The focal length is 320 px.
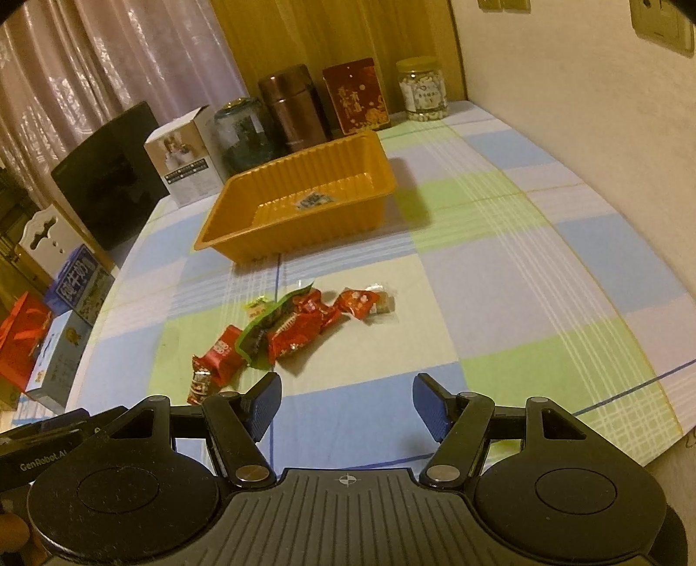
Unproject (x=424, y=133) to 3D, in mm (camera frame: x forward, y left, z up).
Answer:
(578, -150, 335)

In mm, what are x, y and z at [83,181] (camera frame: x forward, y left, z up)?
(711, 834, 373)

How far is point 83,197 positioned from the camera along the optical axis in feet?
2.454

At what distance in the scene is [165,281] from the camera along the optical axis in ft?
1.576

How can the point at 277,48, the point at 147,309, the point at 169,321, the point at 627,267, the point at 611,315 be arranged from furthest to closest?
the point at 277,48 → the point at 147,309 → the point at 169,321 → the point at 627,267 → the point at 611,315

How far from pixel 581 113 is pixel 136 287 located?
0.775m

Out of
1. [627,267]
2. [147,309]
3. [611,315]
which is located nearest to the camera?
[611,315]

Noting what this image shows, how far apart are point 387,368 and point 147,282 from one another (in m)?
0.456

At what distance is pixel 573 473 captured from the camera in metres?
0.049

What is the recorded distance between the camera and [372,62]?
51.7cm

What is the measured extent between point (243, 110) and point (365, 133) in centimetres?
27.6

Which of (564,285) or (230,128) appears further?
(230,128)

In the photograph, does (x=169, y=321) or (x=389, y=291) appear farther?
(x=169, y=321)

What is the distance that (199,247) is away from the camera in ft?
1.272

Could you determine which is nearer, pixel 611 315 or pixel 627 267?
pixel 611 315

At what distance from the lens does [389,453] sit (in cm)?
23.0

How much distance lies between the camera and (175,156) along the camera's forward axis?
567 millimetres

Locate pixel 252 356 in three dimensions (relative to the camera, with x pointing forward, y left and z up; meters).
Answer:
(0.312, 0.096, -0.056)

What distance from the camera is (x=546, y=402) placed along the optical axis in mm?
79

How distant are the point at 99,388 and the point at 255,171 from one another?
434mm

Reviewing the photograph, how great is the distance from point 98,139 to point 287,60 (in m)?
0.590

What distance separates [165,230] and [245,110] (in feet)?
0.993

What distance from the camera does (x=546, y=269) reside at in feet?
0.976
